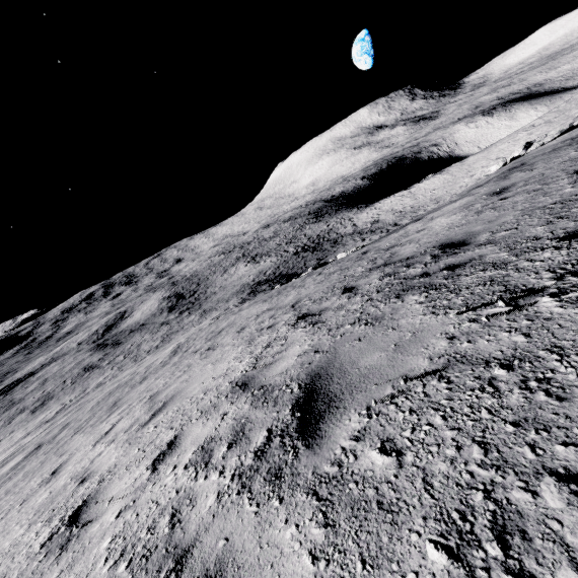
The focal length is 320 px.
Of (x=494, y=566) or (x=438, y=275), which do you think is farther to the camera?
(x=438, y=275)

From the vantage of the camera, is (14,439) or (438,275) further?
(14,439)

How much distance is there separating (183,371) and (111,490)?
4837 millimetres

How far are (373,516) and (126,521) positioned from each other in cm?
221

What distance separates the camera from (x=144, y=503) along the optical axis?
107 inches

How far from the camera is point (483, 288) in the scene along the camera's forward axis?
3124 mm

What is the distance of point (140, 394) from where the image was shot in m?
8.87

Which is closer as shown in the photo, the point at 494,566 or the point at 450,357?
the point at 494,566

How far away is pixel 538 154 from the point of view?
1122 centimetres

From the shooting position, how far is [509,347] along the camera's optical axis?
2.06 meters

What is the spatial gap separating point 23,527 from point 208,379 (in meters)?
2.97

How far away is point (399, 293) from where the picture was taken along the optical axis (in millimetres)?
4348

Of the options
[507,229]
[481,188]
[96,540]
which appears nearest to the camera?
[96,540]

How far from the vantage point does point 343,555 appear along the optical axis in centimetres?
136

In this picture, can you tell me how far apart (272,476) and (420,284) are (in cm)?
309

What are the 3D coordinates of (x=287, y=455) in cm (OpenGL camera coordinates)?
(-1, -112, -219)

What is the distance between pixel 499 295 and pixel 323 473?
6.92ft

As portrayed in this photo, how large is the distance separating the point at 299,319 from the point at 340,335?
2.20m

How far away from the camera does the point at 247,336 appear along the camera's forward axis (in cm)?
794

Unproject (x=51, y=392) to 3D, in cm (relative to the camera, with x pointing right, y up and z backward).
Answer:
(-3090, -1348, -4184)

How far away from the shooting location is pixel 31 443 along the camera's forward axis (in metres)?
15.0

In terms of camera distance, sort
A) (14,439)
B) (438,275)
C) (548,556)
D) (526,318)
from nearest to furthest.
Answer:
(548,556)
(526,318)
(438,275)
(14,439)

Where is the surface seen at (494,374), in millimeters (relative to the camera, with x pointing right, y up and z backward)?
(1177, -492, -1894)
